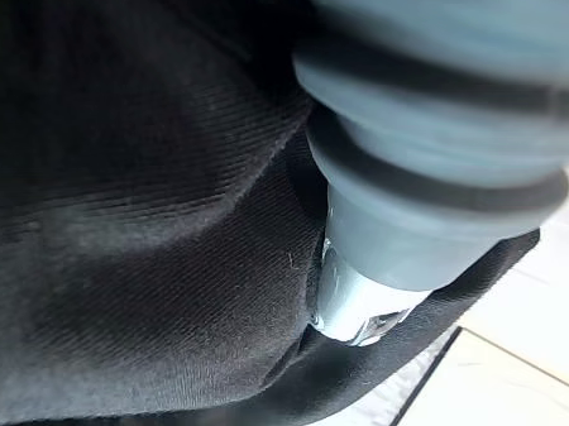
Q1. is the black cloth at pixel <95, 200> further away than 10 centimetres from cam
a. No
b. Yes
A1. a

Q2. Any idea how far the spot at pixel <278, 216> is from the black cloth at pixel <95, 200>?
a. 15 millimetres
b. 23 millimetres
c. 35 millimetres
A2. c

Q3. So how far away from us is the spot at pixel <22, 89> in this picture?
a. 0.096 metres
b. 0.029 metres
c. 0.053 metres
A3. c

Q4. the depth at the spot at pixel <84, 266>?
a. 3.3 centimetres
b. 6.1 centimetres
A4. b

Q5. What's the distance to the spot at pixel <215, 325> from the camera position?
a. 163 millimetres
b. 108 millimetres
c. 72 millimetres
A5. c

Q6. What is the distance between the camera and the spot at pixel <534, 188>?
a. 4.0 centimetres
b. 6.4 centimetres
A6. b

